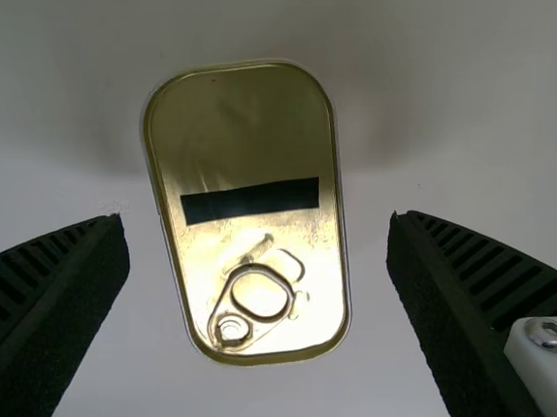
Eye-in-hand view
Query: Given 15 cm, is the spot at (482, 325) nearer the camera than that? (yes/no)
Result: Yes.
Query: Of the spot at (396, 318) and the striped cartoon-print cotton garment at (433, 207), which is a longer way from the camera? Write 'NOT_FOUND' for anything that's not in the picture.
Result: NOT_FOUND
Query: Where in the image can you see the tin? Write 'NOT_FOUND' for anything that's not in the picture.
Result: (250, 142)
